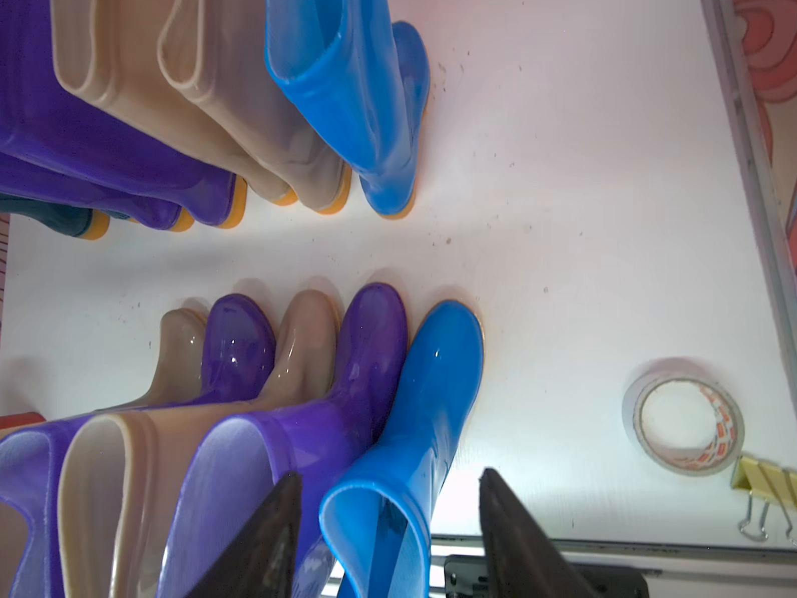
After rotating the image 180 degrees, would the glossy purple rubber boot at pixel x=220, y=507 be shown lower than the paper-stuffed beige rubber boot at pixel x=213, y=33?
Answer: no
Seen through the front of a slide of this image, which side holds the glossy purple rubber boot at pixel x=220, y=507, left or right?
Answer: left
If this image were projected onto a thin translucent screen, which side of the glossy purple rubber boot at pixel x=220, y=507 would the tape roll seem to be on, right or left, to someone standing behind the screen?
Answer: left
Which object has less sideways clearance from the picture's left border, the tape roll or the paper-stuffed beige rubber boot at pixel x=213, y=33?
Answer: the paper-stuffed beige rubber boot
